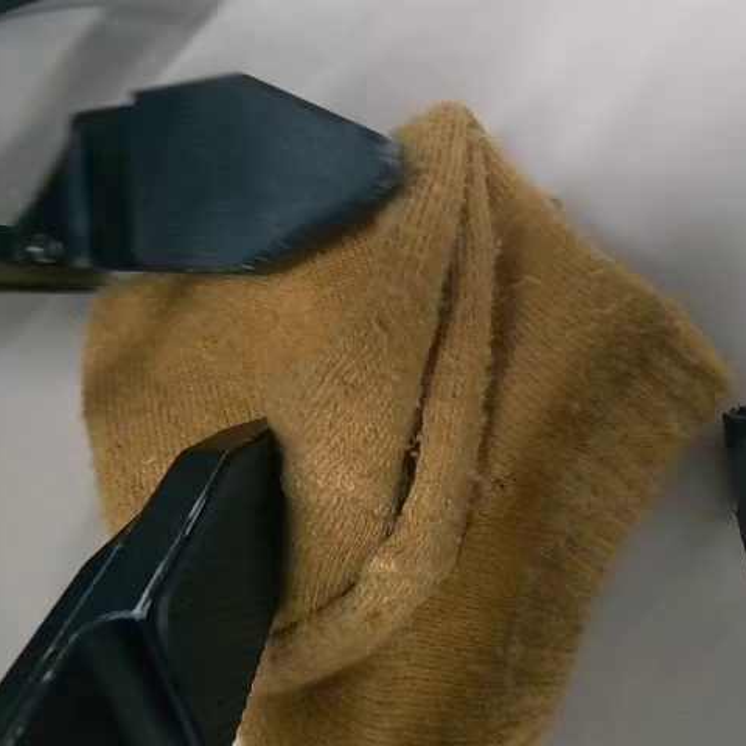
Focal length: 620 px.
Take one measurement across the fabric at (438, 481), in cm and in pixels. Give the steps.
Actual size ≈ 7.8 cm
Edge pixels: (301, 262), (564, 680)
Apparent size = √((564 − 301)² + (680 − 262)²) = 494 px
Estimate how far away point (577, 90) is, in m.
0.122
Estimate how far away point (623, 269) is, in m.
0.090
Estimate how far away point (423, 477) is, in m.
0.081
